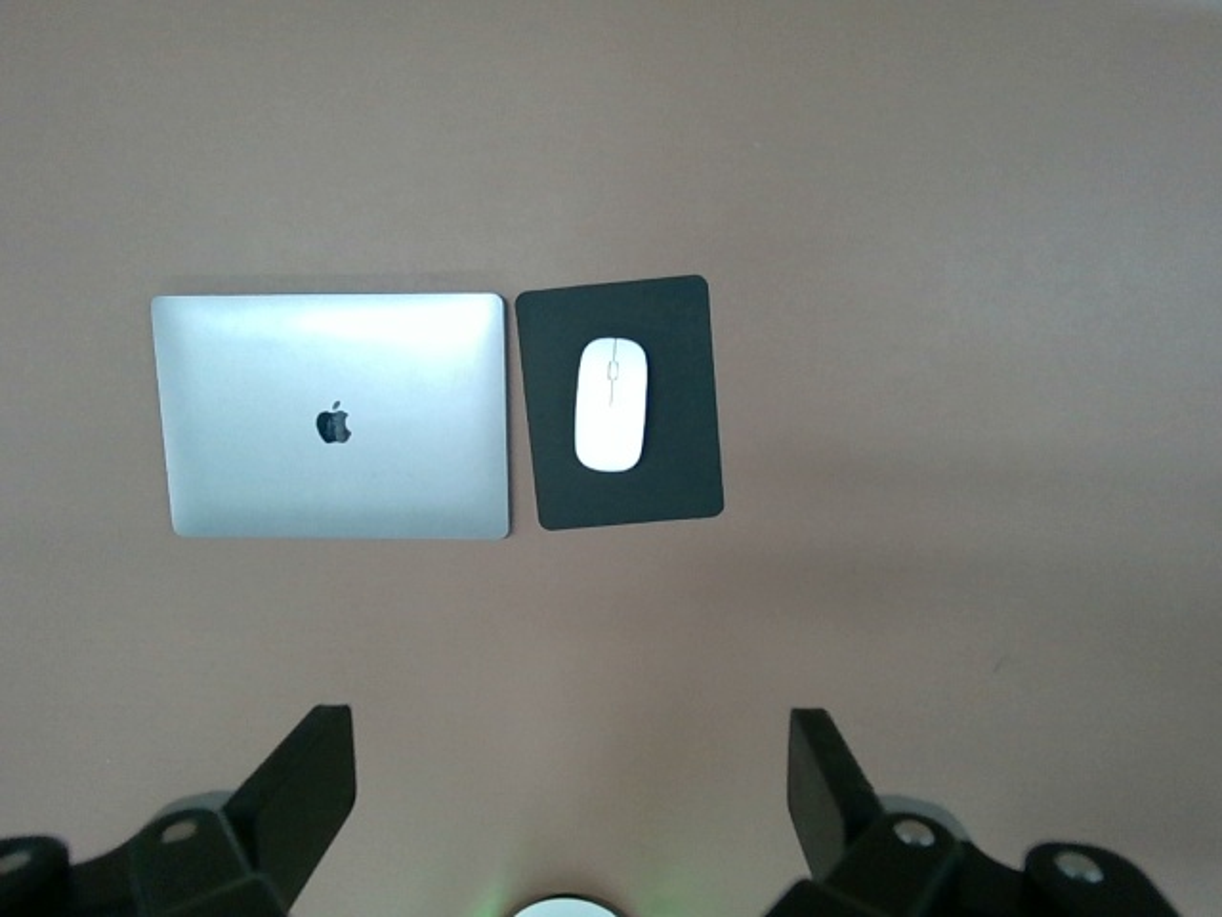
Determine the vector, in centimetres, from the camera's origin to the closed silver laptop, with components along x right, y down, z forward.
(-24.2, -4.8, 63.9)
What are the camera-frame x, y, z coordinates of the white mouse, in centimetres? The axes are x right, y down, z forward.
(-0.6, -5.1, 62.3)
